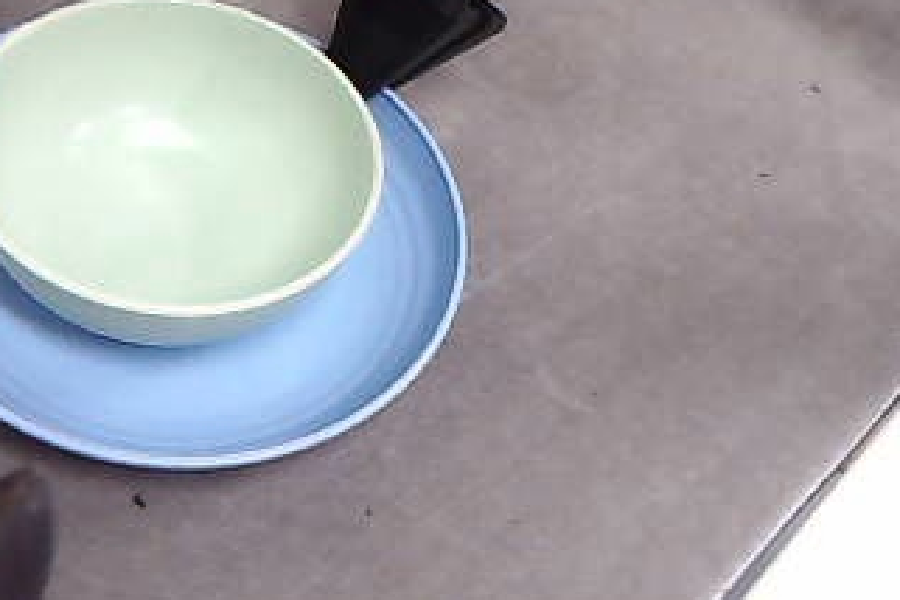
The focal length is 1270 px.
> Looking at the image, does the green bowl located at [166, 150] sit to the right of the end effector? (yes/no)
No.
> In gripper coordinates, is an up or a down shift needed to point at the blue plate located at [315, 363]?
Go down.
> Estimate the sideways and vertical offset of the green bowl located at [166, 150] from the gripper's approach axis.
Move 14.2 cm left and 8.8 cm down.
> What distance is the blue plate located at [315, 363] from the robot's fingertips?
The gap is 34.4 cm.
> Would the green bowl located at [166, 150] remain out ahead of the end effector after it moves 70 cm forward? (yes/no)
No.
